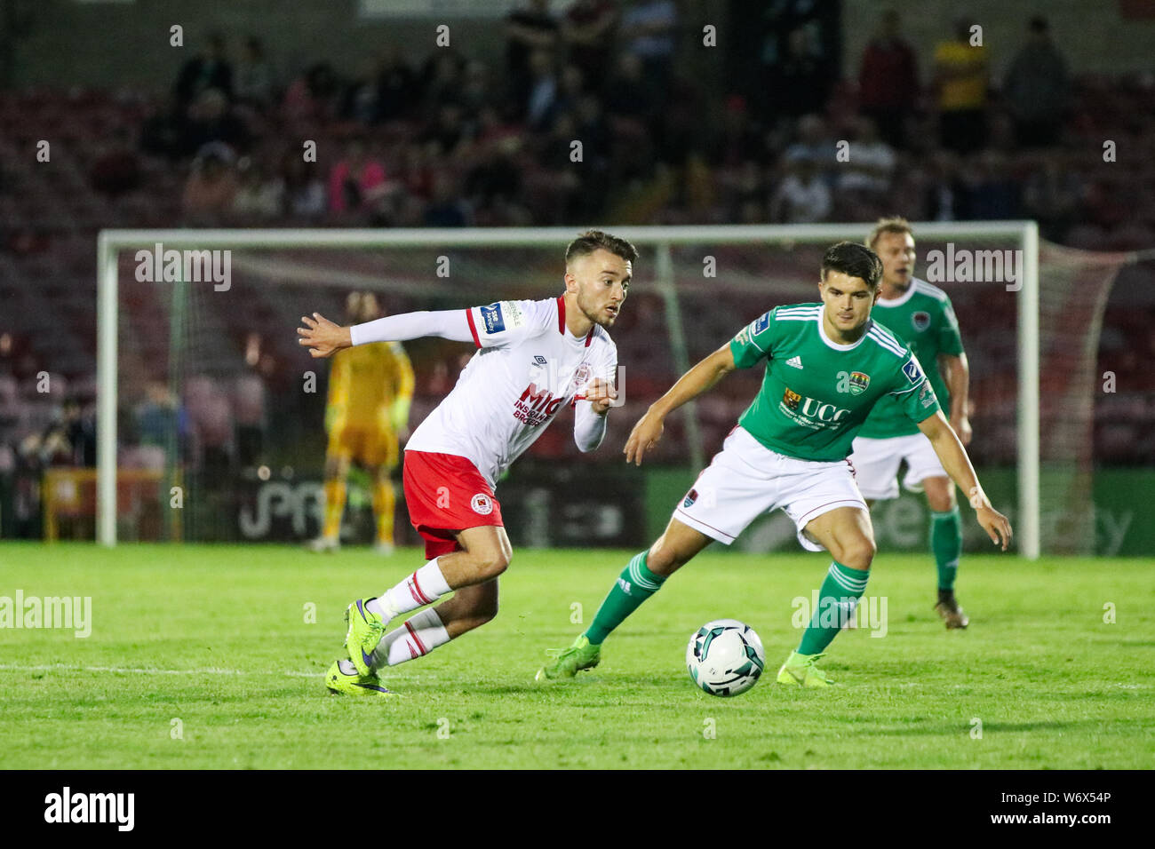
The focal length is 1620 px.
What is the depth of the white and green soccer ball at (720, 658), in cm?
596.5
